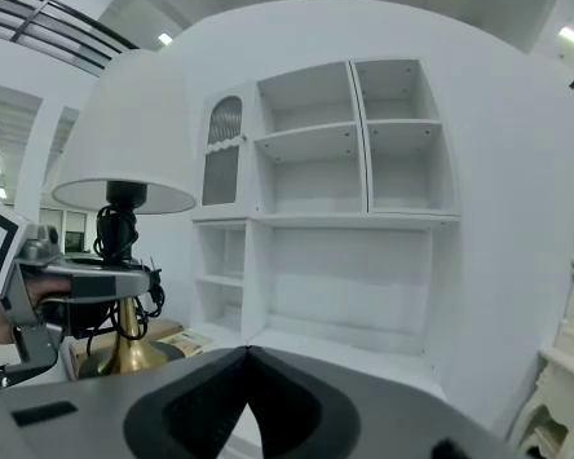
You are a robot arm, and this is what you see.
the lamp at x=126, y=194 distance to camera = 15.8 cm
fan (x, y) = Not in the image
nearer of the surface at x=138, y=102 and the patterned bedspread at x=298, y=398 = Patterned bedspread not found
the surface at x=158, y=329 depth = 87.1 cm
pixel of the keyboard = No keyboard visible
